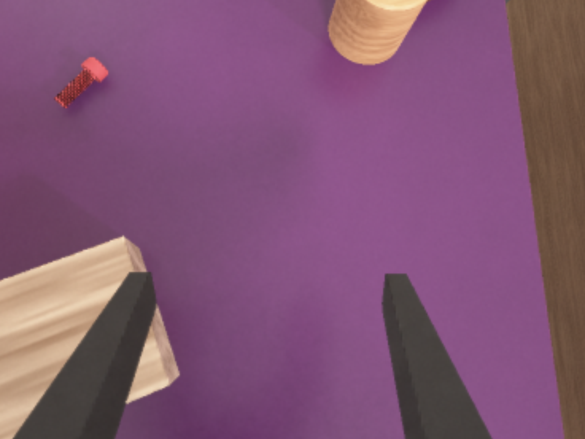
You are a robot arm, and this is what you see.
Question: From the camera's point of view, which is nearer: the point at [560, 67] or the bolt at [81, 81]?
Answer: The bolt at [81, 81].

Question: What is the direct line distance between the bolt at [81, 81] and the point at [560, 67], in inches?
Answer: Roughly 25.4 inches.

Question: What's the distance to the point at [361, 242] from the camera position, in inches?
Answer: Roughly 10.2 inches.

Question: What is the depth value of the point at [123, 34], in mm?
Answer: Roughly 265 millimetres.

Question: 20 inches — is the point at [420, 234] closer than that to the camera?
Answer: Yes.

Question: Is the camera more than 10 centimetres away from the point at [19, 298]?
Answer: Yes.

